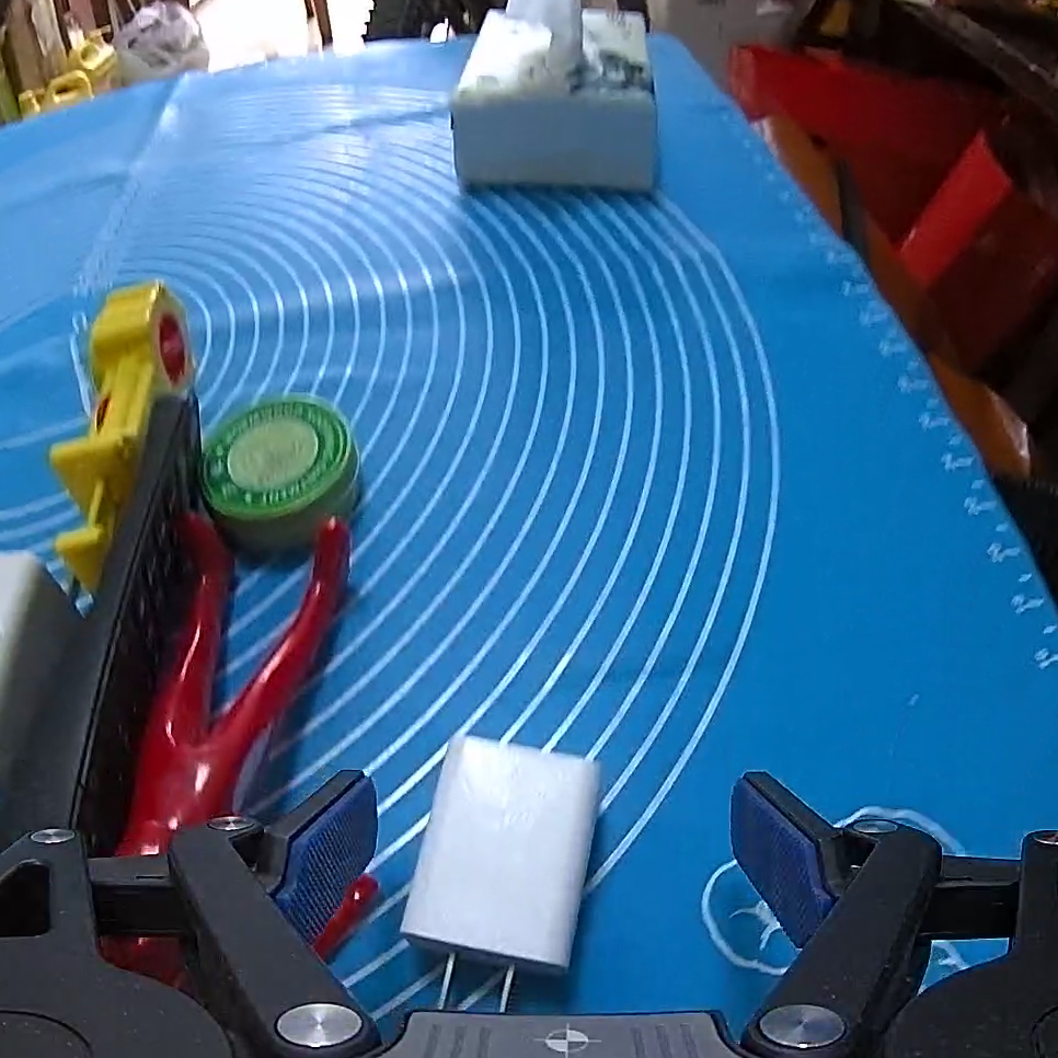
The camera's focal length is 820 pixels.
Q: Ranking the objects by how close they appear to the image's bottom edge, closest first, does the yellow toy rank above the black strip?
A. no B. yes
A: A
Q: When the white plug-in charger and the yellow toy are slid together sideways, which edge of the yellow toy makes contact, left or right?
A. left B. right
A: B
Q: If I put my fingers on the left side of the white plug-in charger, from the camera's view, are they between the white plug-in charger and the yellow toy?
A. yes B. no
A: A
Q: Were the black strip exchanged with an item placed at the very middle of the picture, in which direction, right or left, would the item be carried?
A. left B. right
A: A
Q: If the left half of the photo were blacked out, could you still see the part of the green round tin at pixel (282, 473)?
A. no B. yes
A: A
